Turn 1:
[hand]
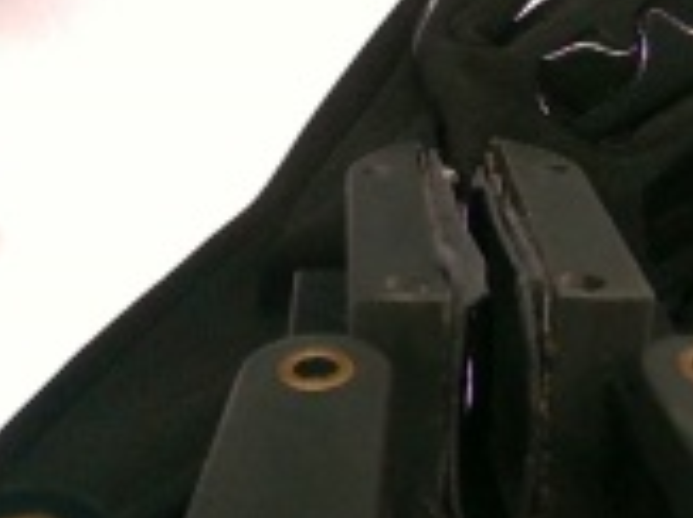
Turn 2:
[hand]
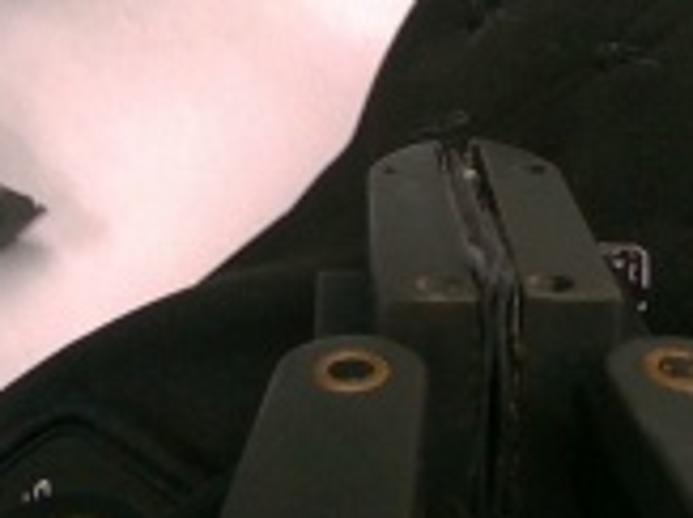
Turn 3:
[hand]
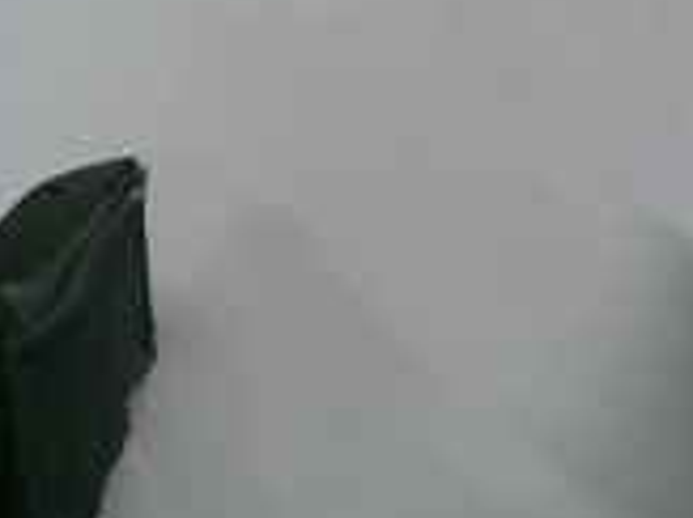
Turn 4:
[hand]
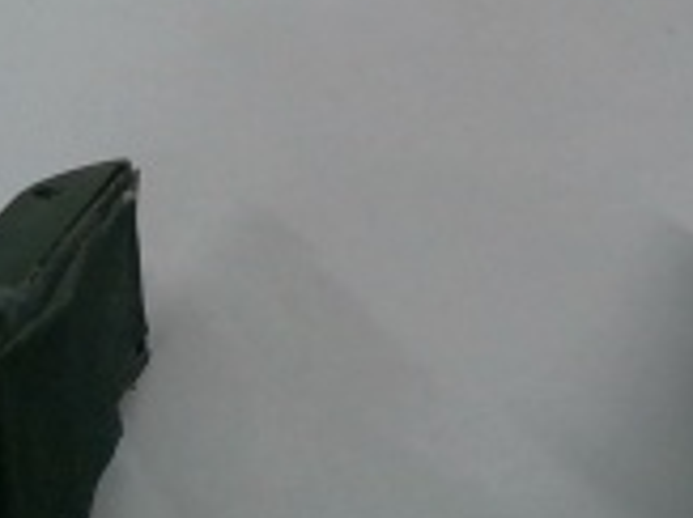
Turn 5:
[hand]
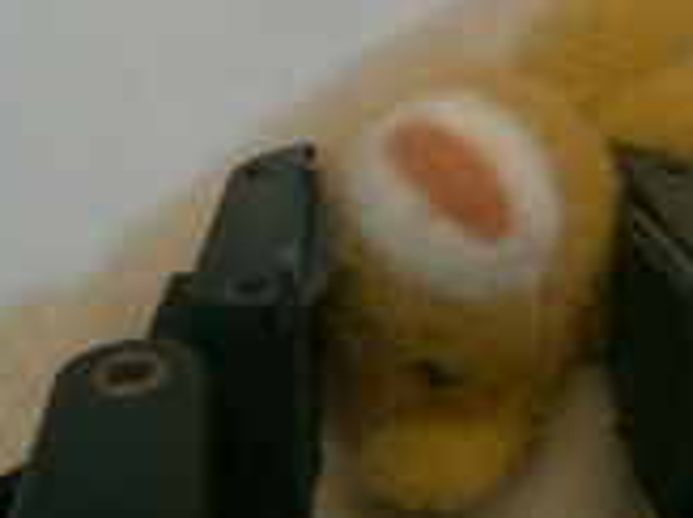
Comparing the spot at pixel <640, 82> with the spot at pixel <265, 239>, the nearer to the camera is the spot at pixel <265, 239>.
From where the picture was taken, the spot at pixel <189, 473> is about 2.4 inches away.
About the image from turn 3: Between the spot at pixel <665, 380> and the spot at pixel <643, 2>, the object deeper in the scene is the spot at pixel <643, 2>.
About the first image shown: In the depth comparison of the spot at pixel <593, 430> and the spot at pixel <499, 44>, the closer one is the spot at pixel <593, 430>.
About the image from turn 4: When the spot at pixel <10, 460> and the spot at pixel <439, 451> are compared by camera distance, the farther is the spot at pixel <439, 451>.
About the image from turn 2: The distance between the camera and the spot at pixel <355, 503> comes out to 2.3 inches.
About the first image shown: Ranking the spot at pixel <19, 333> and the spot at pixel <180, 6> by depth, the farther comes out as the spot at pixel <180, 6>.
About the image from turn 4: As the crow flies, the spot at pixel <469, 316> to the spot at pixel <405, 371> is 0.4 inches.
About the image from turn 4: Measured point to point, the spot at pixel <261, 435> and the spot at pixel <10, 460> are 1.6 inches apart.
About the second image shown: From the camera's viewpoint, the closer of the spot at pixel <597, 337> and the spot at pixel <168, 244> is the spot at pixel <597, 337>.
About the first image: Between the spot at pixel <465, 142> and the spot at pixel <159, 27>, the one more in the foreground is the spot at pixel <465, 142>.
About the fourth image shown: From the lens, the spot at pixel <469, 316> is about 4.3 inches away.
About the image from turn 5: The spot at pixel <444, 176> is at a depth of 3.6 inches.
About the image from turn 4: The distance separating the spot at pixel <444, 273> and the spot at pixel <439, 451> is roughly 0.8 inches.
